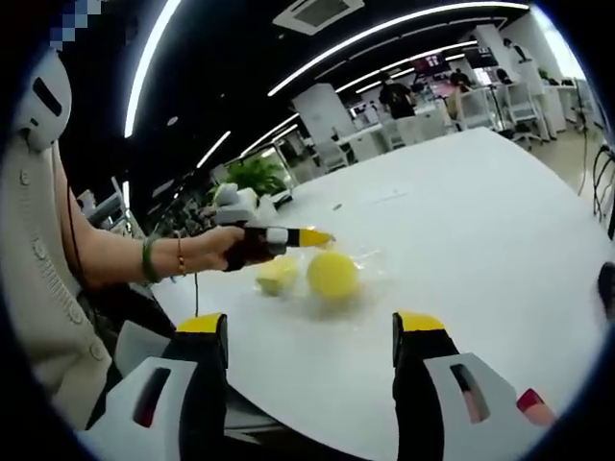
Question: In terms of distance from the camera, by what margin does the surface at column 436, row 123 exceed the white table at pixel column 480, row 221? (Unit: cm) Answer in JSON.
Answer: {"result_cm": 197.8}

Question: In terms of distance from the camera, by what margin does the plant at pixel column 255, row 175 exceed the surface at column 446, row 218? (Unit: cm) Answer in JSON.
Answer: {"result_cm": 55.9}

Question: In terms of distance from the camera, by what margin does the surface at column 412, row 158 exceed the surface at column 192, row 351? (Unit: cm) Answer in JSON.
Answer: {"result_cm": 67.4}

